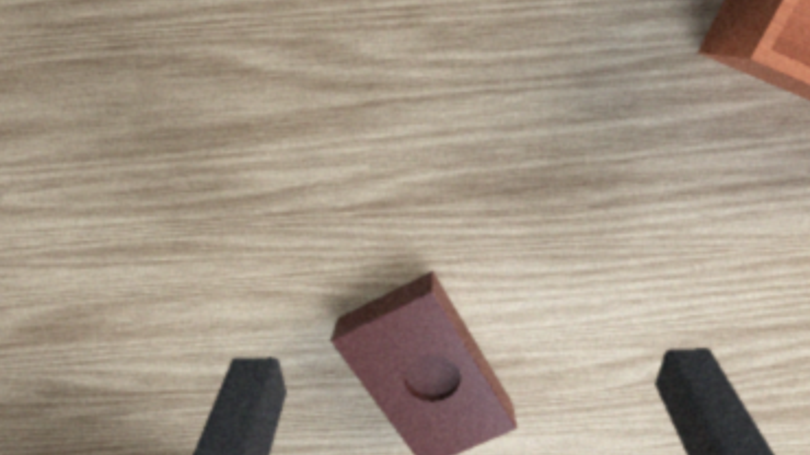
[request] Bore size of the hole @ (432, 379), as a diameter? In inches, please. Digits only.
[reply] 0.8
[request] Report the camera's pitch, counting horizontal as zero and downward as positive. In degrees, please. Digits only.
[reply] 70
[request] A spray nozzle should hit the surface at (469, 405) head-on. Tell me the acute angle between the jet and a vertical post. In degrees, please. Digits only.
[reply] 0
